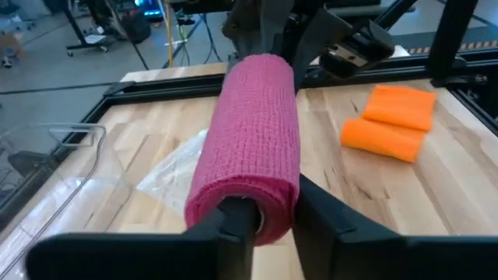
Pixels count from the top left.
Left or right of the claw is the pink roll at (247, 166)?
Left!
